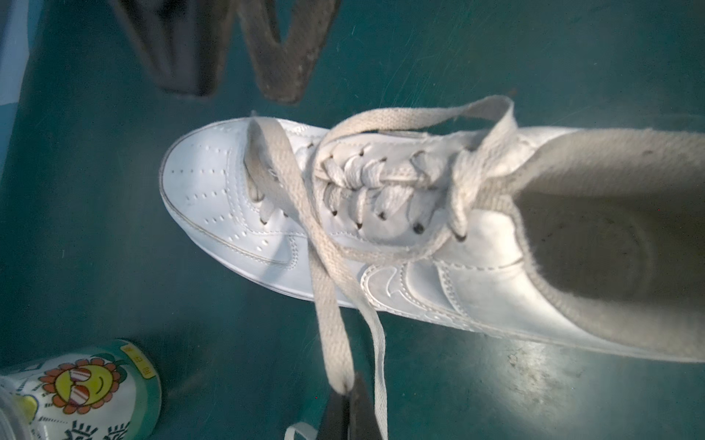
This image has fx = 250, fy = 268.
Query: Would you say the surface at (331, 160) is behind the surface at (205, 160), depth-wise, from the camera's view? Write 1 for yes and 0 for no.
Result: 0
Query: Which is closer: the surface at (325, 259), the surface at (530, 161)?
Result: The surface at (530, 161), it seems.
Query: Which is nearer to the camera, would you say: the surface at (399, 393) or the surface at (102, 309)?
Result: the surface at (399, 393)
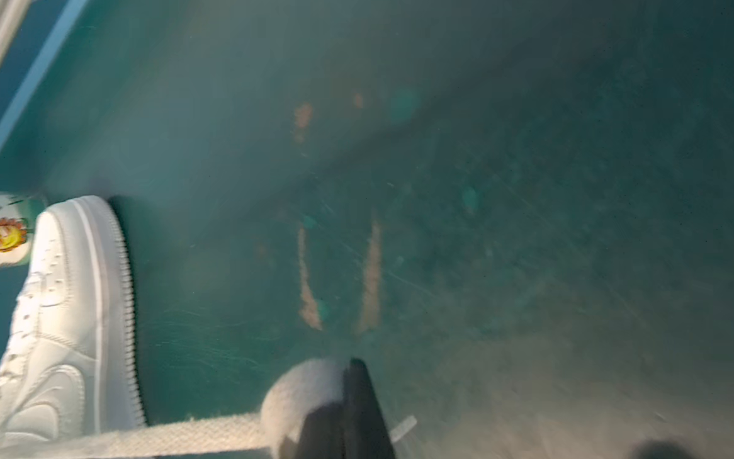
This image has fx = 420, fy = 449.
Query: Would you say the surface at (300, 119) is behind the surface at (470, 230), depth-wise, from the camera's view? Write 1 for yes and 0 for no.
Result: 1
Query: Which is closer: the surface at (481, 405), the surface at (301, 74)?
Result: The surface at (481, 405), it seems.
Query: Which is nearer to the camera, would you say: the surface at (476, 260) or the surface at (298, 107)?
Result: the surface at (476, 260)
